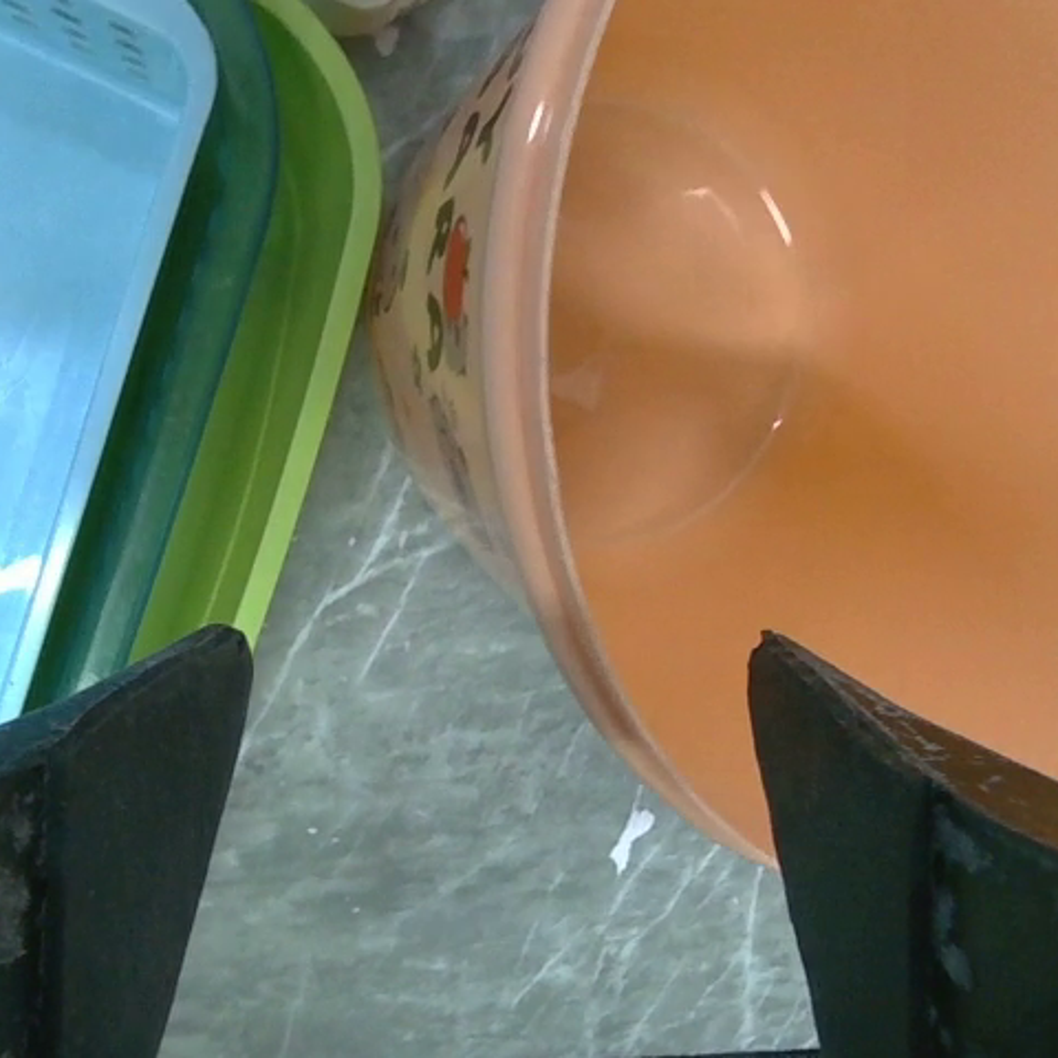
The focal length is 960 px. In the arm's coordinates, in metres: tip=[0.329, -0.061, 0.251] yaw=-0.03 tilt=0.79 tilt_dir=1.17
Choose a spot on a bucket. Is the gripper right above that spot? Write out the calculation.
Bucket: at (915, 314)
Where the gripper would land: (307, 484)
Error right in the image ≈ 0.220 m
Error up in the image ≈ 0.069 m
Image right, in the arm's axes = (cos(yaw), sin(yaw)) = (cos(-0.03), sin(-0.03)) = (1.000, -0.030)
Image up, in the arm's axes = (-sin(yaw), cos(yaw)) = (0.030, 1.000)
Move = error right × image right + error up × image up = 0.220 × (1.000, -0.030) + 0.069 × (0.030, 1.000) = (0.222, 0.062) m
Target = tip + move = (0.329, -0.061) + (0.222, 0.062) = (0.551, 0.001) m
Distance to move = √(0.222² + 0.062²) = 0.230 m
Lined up (within 0.02 m)? 0.230 ≥ 0.02, so no
